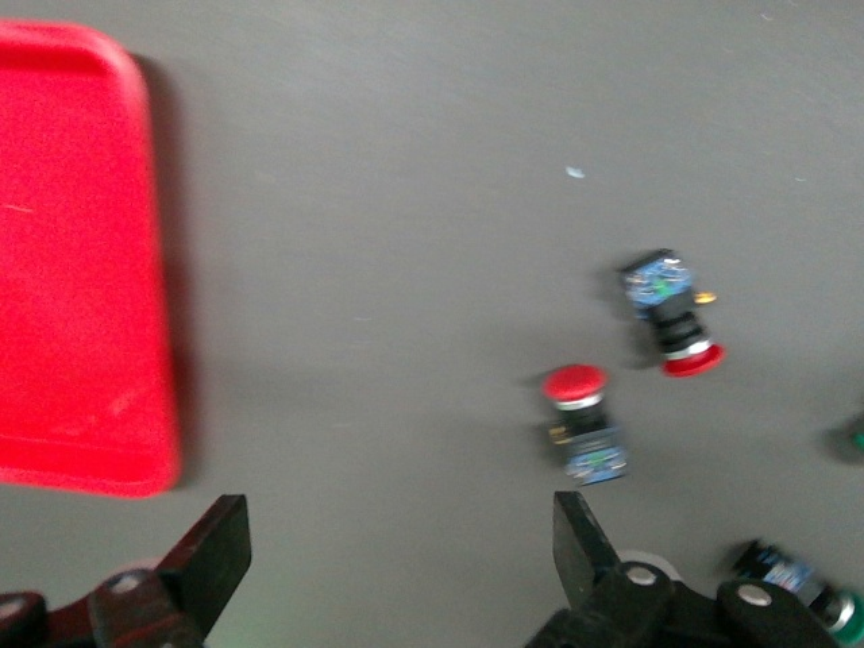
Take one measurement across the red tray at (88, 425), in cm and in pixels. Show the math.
True span ≈ 33.4 cm
Opposite edges: (89, 29), (89, 492)
Span in the image = 492 - 29 = 463 px
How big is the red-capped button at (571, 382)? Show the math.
True span ≈ 4.3 cm
Opposite edges: (543, 389), (605, 376)
Span in the image = sqrt((605 - 543)^2 + (389 - 376)^2) = 63 px
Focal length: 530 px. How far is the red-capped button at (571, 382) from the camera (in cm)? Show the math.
Distance from the camera = focal length * true span / span in the image = 530 * 4.3 / 63 = 36.2 cm
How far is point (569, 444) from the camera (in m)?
0.36
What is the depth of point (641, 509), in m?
0.39
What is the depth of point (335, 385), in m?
0.39
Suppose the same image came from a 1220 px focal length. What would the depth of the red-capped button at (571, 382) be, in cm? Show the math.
Distance from the camera = focal length * true span / span in the image = 1220 * 4.3 / 63 = 83.3 cm
